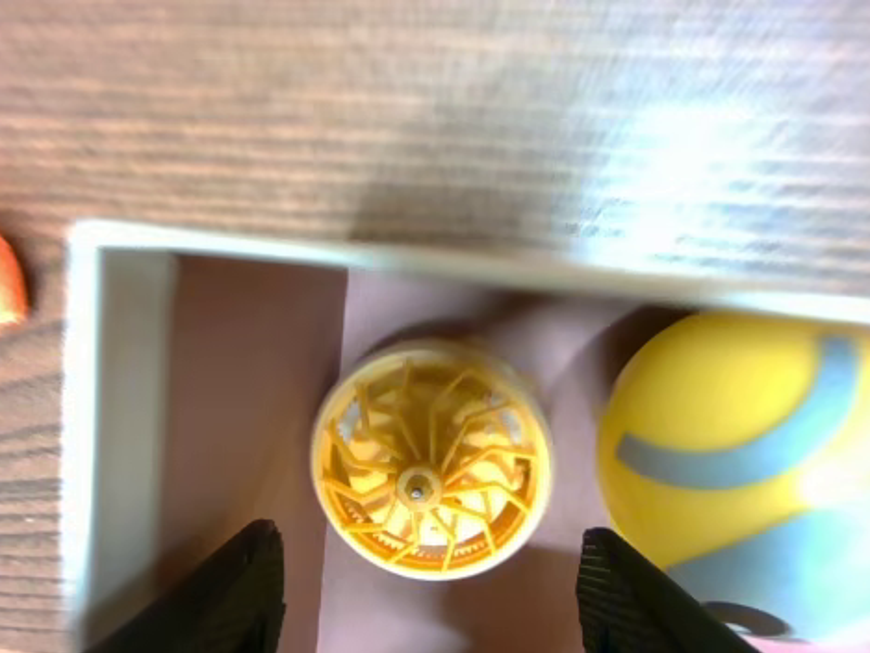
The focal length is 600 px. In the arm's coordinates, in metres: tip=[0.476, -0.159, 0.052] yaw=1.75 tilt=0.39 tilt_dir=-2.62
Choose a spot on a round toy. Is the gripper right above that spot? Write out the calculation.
Round toy: at (429, 435)
Spot straight below the gripper: (447, 491)
Offset right in the image ~ -0.004 m
Offset up in the image ~ 0.012 m
Image right, in the arm's axes = (cos(yaw), sin(yaw)) = (cos(1.75), sin(1.75)) = (-0.178, 0.984)
Image up, in the arm's axes = (-sin(yaw), cos(yaw)) = (-0.984, -0.178)
Move = offset right * image right + offset up * image up = -0.004 * (-0.178, 0.984) + 0.012 * (-0.984, -0.178) = (-0.011, -0.006) m
Target = tip + move = (0.476, -0.159) + (-0.011, -0.006) = (0.465, -0.165) m
Distance to move = sqrt((-0.011)**2 + (-0.006)**2) = 0.013 m
Lined up (within 0.02 m)? 0.013 < 0.02, so yes
